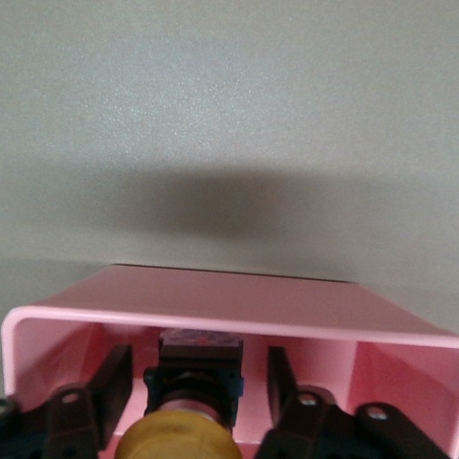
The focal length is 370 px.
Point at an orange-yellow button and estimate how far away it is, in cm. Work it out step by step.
Position in the image: (186, 434)
Edges: (124, 434), (231, 434)
Size in the image = 231 - 124 = 107 px
True size ~ 3.0 cm
Distance from the camera = focal length * true size / size in the image = 370 * 3.0 / 107 = 10.4 cm
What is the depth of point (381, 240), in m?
0.176
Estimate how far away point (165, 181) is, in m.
0.168
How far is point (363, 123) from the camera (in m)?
0.166
